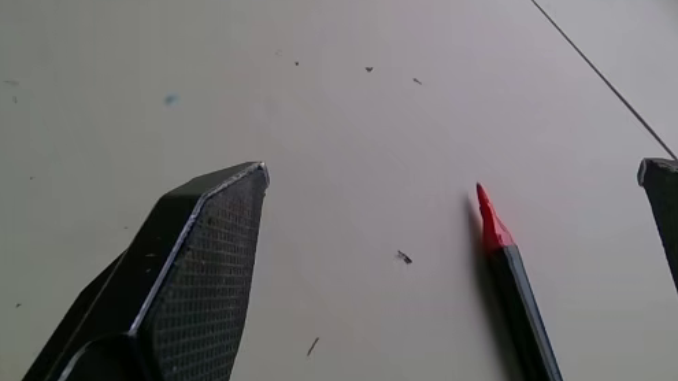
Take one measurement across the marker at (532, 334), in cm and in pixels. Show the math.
Real span ~ 1.1 cm
Endpoints: (512, 342), (546, 330)
Span in the image = sqrt((546 - 512)**2 + (342 - 330)**2) = 36 px
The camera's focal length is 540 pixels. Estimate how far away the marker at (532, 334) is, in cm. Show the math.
Depth = focal length * real span / span in the image = 540 * 1.1 / 36 = 16.5 cm
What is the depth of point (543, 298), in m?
0.18
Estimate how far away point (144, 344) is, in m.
0.06
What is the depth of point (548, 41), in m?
0.28
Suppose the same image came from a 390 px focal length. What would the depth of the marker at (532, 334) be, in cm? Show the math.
Depth = focal length * real span / span in the image = 390 * 1.1 / 36 = 11.9 cm
